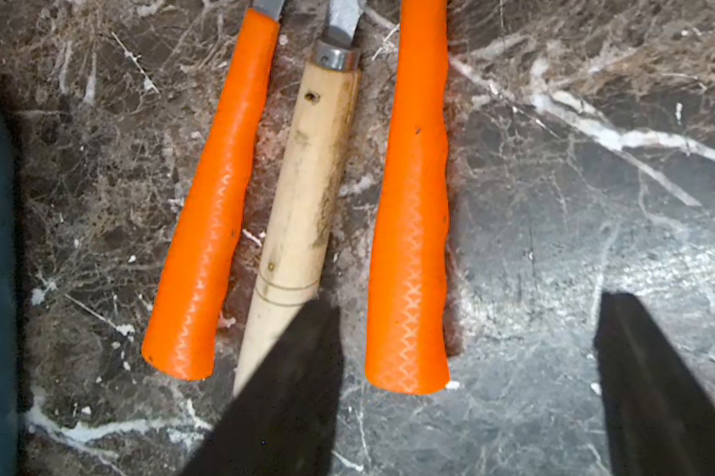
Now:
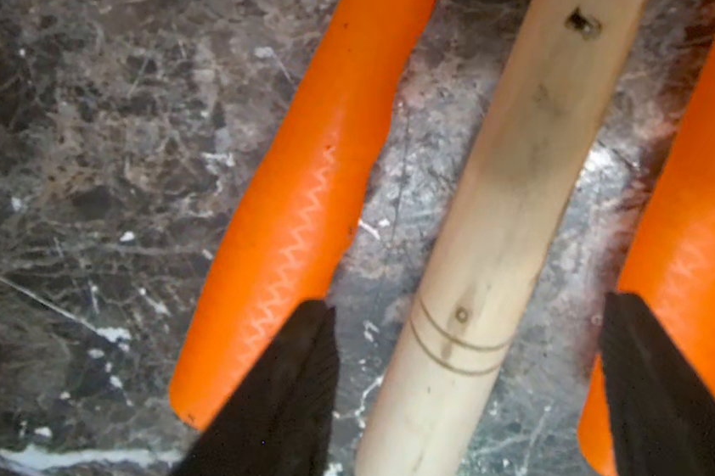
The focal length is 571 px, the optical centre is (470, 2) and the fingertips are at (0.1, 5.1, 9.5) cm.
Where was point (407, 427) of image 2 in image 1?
[251, 344]
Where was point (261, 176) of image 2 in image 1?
[187, 204]
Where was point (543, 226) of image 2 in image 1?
[306, 208]
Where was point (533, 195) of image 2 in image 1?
[298, 192]
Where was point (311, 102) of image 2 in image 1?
[210, 159]
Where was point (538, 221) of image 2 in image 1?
[303, 205]
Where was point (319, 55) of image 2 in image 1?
[212, 131]
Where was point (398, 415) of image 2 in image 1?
[246, 334]
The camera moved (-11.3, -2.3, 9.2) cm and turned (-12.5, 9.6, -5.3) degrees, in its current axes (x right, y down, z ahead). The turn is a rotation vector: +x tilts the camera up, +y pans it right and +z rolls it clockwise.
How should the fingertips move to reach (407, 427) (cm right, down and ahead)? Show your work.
Match in image 1: (251, 344)
Lens distortion: small
Without the rotation = (251, 344) rotated by (12.5, -9.6, 5.3) degrees = (135, 188)
Shift in x = 135 - 407 = -272 px
Pixels from centre = 135 - 470 = -335 px
Depth = (focal length * move right - pixels from centre * move ahead) / shift = (571 * (-11.3) - (-335) * 9.2) / (-272) = (-6452.3 - (-3082)) / (-272) = -3370.3 / (-272) = 12.4 cm
Right of the camera ≈ -1.4 cm
Down from the camera ≈ 8.6 cm
Offset = (right, down, depth) - fingertips = (-1.4, 8.6, 12.4) - (0.1, 5.1, 9.5) = (-1.5, 3.5, 2.9) cm
Between the fingers? no
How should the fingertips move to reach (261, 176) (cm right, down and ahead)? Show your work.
Match in image 1: (187, 204)
Lens distortion: small
Without the rotation = (187, 204) rotated by (12.5, -9.6, 5.3) degrees = (61, 53)
Shift in x = 61 - 261 = -200 px
Pixels from centre = 61 - 470 = -409 px
Depth = (focal length * move right - pixels from centre * move ahead) / shift = (571 * (-11.3) - (-409) * 9.2) / (-200) = (-6452.3 - (-3762.8)) / (-200) = -2689.5 / (-200) = 13.4 cm
Right of the camera ≈ -4.9 cm
Down from the camera ≈ 3.8 cm
Offset = (right, down, depth) - fingertips = (-4.9, 3.8, 13.4) - (0.1, 5.1, 9.5) = (-5.0, -1.3, 3.9) cm
Between the fingers? no
